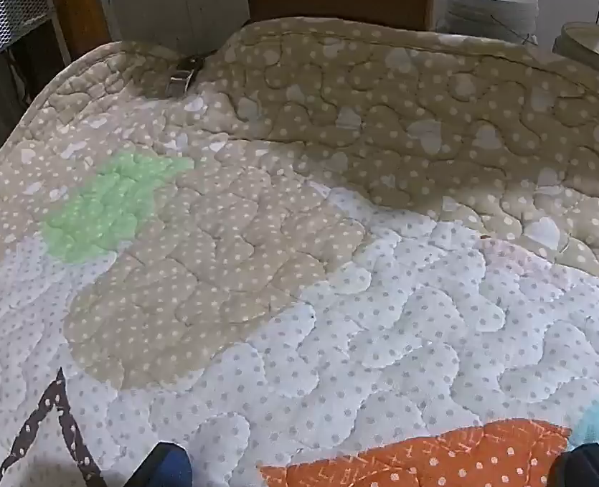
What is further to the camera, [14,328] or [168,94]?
[168,94]

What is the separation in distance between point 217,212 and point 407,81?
99mm

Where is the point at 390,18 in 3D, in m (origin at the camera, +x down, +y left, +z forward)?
(-0.105, -0.036, 0.181)

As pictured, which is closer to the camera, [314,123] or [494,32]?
[314,123]

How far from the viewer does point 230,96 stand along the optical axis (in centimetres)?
23.2

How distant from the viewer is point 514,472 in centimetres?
9.0

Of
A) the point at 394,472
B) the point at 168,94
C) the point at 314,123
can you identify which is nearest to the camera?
the point at 394,472

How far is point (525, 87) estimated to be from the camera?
0.528ft

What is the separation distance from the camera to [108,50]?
263 millimetres

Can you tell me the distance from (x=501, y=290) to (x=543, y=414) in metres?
0.047

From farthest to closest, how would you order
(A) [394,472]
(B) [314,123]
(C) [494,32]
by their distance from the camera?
(C) [494,32], (B) [314,123], (A) [394,472]

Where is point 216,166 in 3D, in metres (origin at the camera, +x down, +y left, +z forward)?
(-0.038, 0.041, 0.209)

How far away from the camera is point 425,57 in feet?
0.577

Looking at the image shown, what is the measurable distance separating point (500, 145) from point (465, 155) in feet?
0.052

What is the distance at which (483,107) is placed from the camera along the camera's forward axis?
6.76 inches

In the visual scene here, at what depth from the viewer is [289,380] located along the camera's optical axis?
0.400 ft

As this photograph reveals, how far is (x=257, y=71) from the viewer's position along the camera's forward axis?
0.219 m

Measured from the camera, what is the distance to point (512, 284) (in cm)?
13.7

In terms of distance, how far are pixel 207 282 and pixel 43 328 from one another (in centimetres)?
7.1

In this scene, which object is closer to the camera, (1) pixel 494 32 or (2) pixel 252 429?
(2) pixel 252 429

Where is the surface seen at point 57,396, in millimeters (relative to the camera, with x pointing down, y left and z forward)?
(47, 85, 128)

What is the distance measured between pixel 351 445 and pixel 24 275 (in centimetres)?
16.3

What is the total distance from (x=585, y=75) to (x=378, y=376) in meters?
0.146
